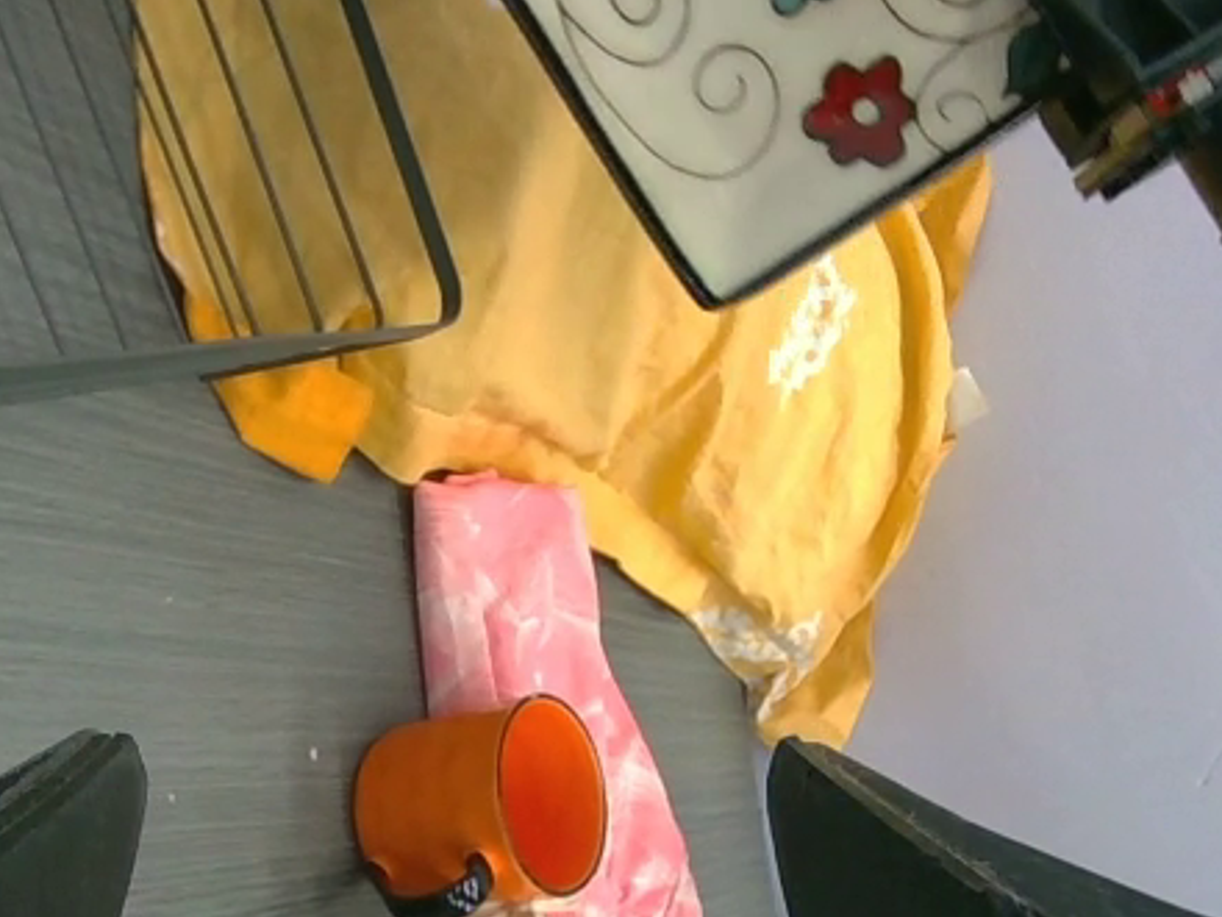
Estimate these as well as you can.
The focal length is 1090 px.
What would you say the width of the orange mug is?
1) 1.7 centimetres
2) 8.1 centimetres
3) 3.7 centimetres
2
In the real world, how long is the orange mug?
1) 6.5 centimetres
2) 3.7 centimetres
3) 11.4 centimetres
3
